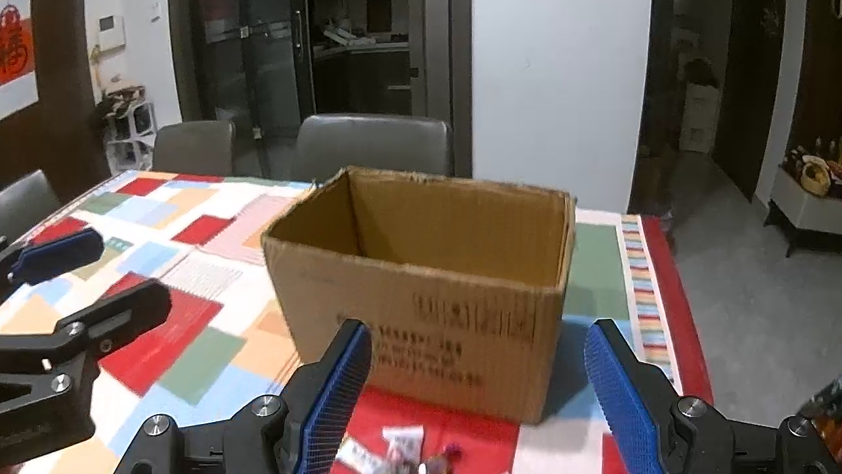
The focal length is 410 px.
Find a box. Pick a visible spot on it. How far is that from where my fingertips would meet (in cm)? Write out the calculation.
Where the fingertips would meet: pixel (481, 327), depth ≈ 12.9 cm
Box: pixel (459, 286), depth ≈ 24.2 cm
Forward = object depth - fingertip depth = 24.2 - 12.9 = 11.3 cm
Right of the fingertips ≈ -1.2 cm
Down from the fingertips ≈ 0.6 cm
Straight-line distance = sqrt(forward^2 + right^2 + down^2) = sqrt(11.3^2 + (-1.2)^2 + 0.6^2) = 11.4 cm
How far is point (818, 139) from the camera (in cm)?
168.7
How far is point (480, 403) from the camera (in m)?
0.30
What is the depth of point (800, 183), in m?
1.61
